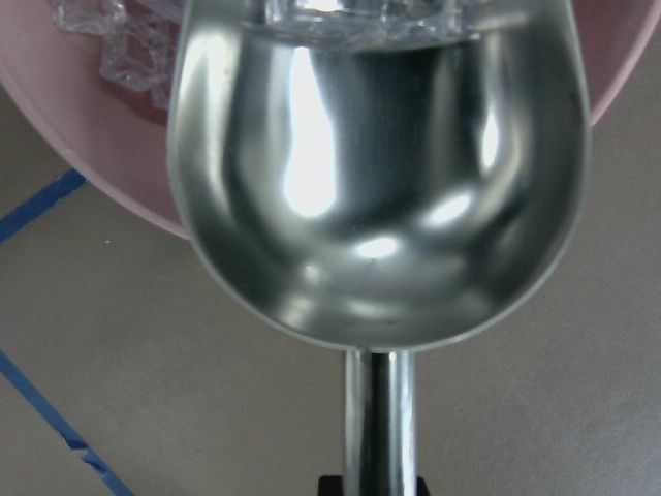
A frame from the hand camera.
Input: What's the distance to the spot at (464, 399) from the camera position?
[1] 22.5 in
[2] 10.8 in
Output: 2
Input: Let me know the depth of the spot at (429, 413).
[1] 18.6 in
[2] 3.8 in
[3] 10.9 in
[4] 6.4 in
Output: 3
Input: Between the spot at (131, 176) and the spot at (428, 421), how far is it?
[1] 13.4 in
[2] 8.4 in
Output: 2
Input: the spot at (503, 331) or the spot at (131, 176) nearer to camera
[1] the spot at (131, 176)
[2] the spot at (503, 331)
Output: 1
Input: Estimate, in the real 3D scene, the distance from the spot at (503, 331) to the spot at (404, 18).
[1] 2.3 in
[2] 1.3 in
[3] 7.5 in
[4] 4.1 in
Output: 3
